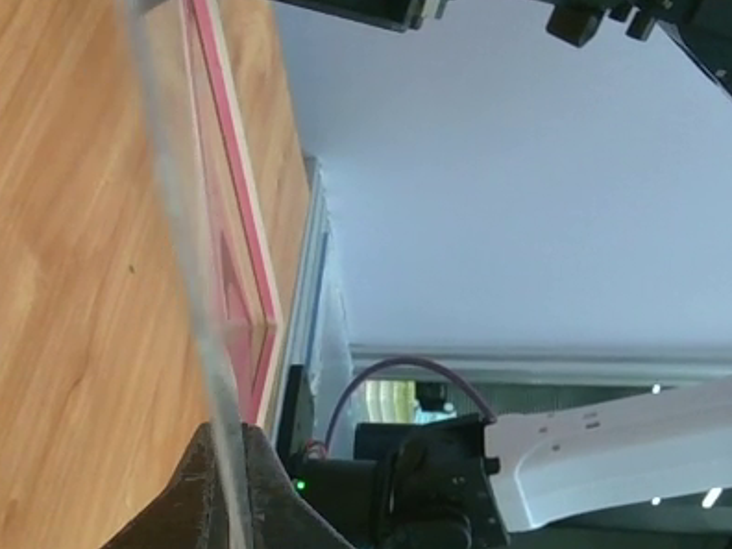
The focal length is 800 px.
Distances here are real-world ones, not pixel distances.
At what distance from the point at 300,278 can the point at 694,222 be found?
375 millimetres

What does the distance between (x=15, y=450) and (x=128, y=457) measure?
0.082 meters

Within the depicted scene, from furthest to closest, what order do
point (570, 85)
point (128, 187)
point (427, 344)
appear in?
1. point (427, 344)
2. point (570, 85)
3. point (128, 187)

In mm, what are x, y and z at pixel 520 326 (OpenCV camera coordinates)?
(162, 58, 895)

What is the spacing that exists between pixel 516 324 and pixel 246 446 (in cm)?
78.9

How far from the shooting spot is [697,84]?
0.672 m

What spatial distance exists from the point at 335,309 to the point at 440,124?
21.2 cm

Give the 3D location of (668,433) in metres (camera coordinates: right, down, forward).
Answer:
(0.174, 0.094, 0.491)

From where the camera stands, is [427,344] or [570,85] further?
[427,344]

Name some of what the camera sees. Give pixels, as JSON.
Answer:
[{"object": "thin clear pane", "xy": [161, 113]}]

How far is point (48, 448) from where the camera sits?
0.231 metres

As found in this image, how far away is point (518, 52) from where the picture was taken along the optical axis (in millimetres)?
651

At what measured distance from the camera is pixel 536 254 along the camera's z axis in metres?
0.818

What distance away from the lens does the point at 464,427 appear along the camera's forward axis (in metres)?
0.543

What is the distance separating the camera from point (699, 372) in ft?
2.994

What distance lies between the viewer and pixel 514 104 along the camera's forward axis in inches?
27.04

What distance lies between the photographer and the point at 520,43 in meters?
0.645

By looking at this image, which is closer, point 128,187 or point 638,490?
point 128,187
